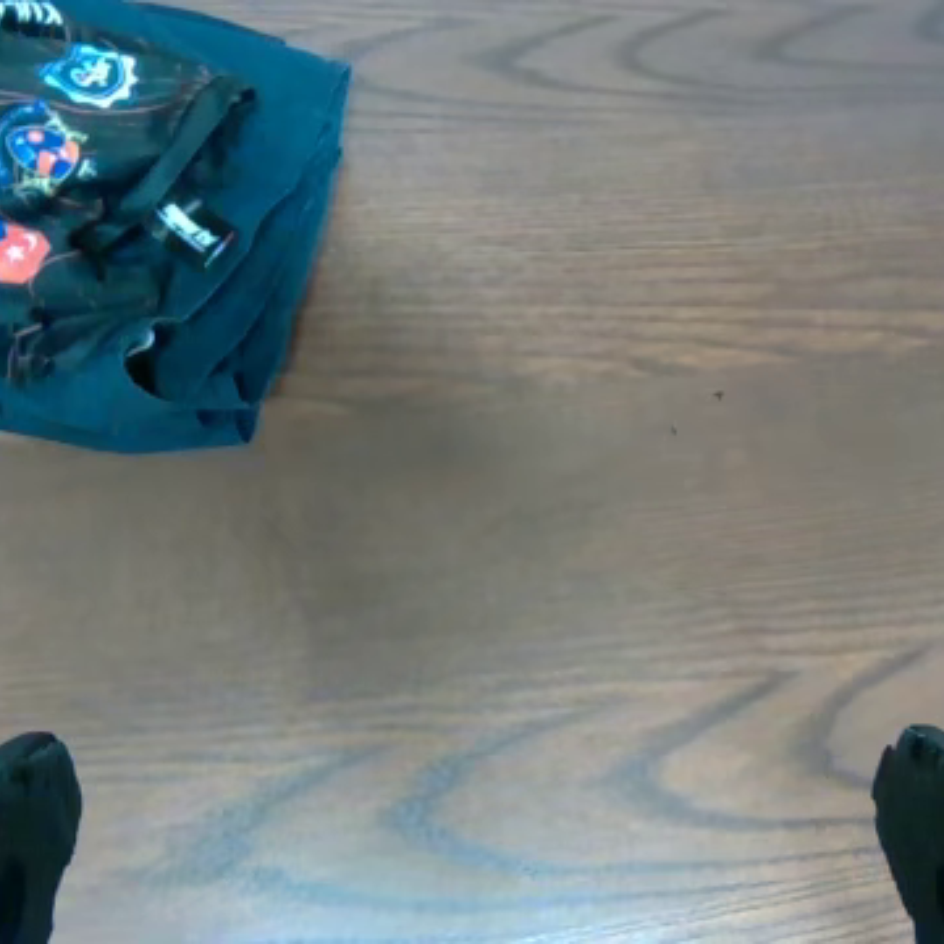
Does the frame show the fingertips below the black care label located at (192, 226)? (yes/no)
yes
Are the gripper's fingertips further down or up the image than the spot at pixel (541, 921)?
up
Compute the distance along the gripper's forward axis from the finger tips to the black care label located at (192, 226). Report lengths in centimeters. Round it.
approx. 36 cm
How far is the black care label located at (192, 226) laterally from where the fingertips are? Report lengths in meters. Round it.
left: 0.14 m
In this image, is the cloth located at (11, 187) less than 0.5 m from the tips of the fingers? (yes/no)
yes
